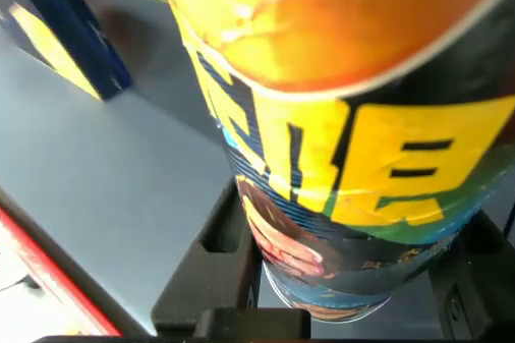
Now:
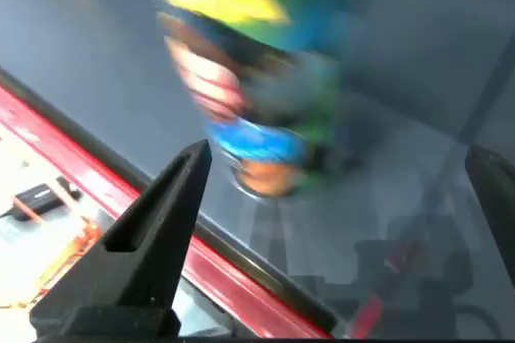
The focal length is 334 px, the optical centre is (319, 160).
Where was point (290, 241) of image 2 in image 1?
out of view
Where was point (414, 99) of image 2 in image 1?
hidden
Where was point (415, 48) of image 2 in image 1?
hidden
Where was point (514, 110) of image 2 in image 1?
out of view
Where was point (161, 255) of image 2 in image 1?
on the gripper
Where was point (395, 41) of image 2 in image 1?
hidden
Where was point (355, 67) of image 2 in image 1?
hidden
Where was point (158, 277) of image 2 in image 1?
on the gripper
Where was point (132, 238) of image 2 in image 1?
on the gripper
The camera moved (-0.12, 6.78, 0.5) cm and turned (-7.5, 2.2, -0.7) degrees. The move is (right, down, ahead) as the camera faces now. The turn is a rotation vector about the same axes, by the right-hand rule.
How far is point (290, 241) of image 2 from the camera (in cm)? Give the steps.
In image 1: out of view, so can't triangulate
Depth ≈ 18.3 cm
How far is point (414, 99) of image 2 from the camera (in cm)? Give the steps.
In image 1: hidden, so can't triangulate
Depth ≈ 23.7 cm
